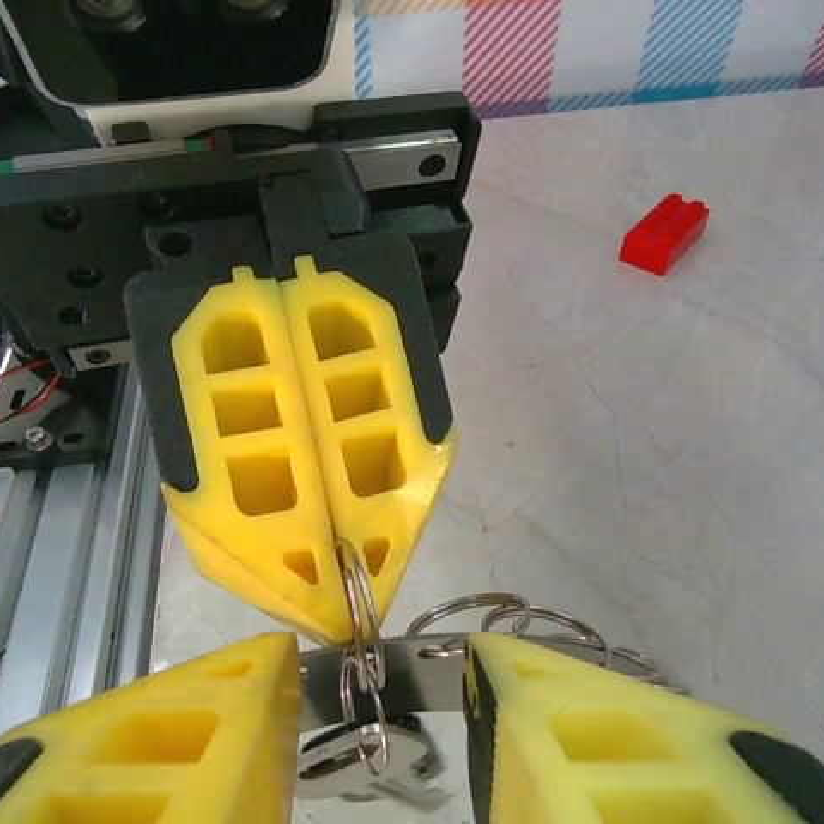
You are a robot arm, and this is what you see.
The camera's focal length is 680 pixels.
[request] If a tool must reach the silver key at [332, 768] from the side not facing the small red block at [663, 236], is that right or left, from the camera's view?
[reply] left
[request] Suppose the robot wants the small red block at [663, 236] dead centre in its view. Should it rotate the camera left or right?
[reply] right
[request] Suppose a lens blur is added that grows stronger with distance from the camera. Which of the silver key at [332, 768] or the small red block at [663, 236] would be more blurred?
[reply] the small red block
